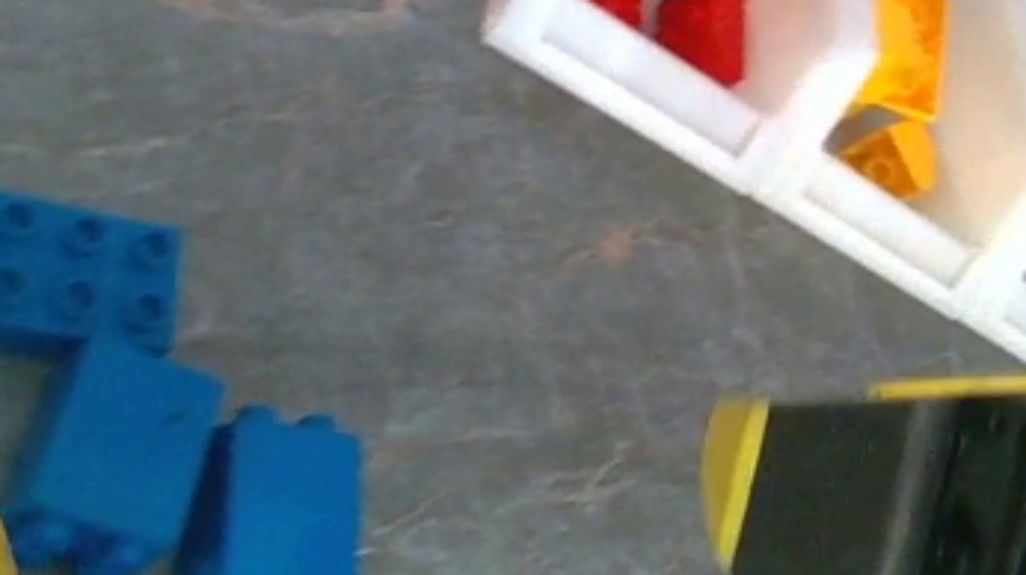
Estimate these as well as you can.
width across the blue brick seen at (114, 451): 35 mm
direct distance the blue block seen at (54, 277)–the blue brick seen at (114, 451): 45 mm
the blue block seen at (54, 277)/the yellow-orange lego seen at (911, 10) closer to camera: the blue block
